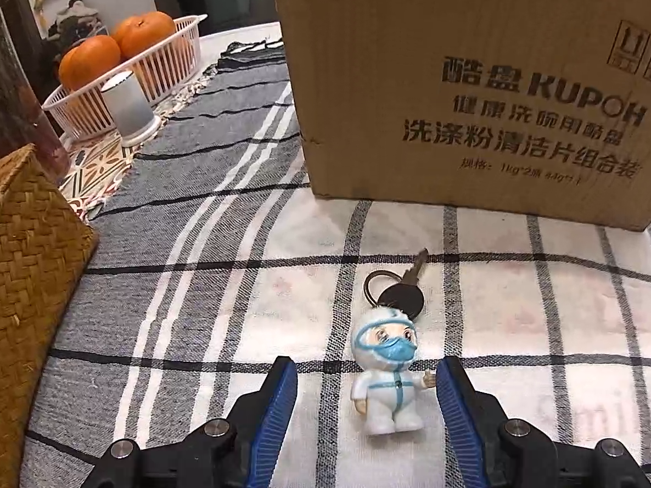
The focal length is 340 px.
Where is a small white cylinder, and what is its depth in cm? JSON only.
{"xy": [133, 117], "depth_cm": 24.5}
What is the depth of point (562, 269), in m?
0.164
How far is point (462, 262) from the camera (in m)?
0.169
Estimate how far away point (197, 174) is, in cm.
21.9
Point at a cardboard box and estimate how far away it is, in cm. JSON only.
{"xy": [459, 67], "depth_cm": 11.4}
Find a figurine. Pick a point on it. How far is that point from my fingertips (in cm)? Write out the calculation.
Where the fingertips would meet: pixel (365, 366), depth ~ 13.1 cm
Figurine: pixel (383, 335), depth ~ 11.7 cm
Forward = object depth - fingertip depth = 11.7 - 13.1 = -1.4 cm
Right of the fingertips ~ 0.6 cm
Down from the fingertips ~ -1.5 cm
Total distance = sqrt(forward**2 + right**2 + down**2) = sqrt((-1.4)**2 + 0.6**2 + (-1.5)**2) = 2.1 cm
